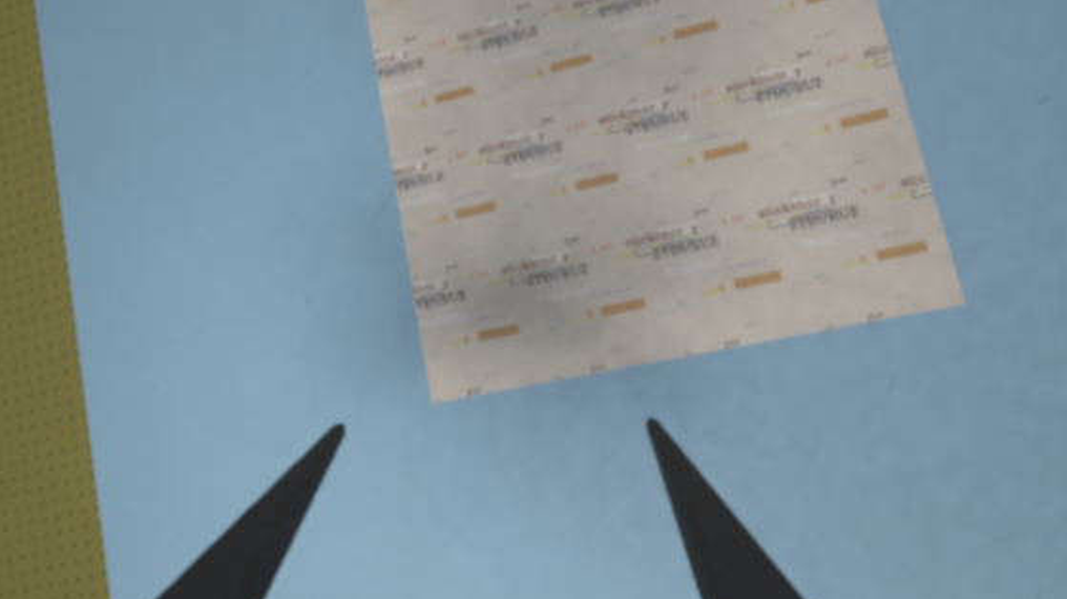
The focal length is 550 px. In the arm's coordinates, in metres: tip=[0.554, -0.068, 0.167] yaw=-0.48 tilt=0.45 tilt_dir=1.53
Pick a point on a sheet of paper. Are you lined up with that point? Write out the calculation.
Sheet of paper: at (630, 82)
Spot straight below the gripper: (539, 392)
Error right in the image ≈ 0.039 m
Error up in the image ≈ 0.129 m
Image right, in the arm's axes = (cos(yaw), sin(yaw)) = (cos(-0.48), sin(-0.48)) = (0.887, -0.462)
Image up, in the arm's axes = (-sin(yaw), cos(yaw)) = (0.462, 0.887)
Move = error right × image right + error up × image up = 0.039 × (0.887, -0.462) + 0.129 × (0.462, 0.887) = (0.094, 0.096) m
Goal = tip + move = (0.554, -0.068) + (0.094, 0.096) = (0.648, 0.028) m
Length of the move = √(0.094² + 0.096²) = 0.134 m
Lined up (within 0.02 m)? 0.134 ≥ 0.02, so no
